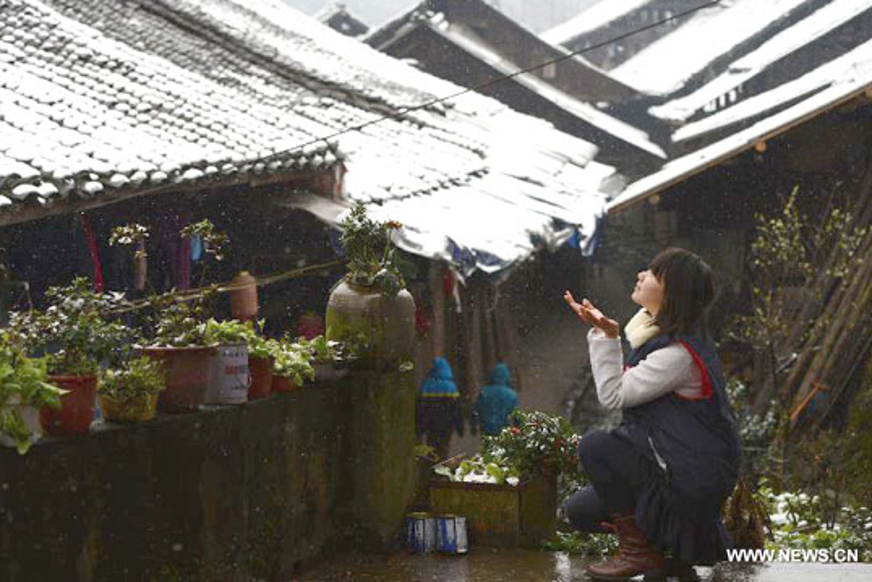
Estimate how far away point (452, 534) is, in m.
6.406
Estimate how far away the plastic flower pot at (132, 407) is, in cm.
487.1
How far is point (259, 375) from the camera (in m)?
5.773
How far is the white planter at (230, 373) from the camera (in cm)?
547.3
